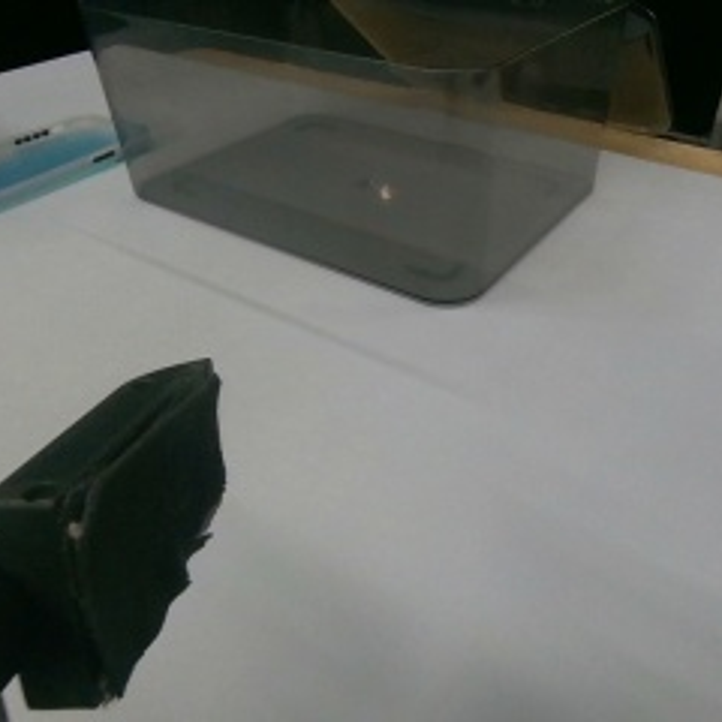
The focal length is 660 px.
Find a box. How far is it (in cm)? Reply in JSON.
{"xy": [368, 130], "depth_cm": 25.1}
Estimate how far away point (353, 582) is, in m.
0.183
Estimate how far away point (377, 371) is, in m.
0.251
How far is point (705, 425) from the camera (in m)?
0.230
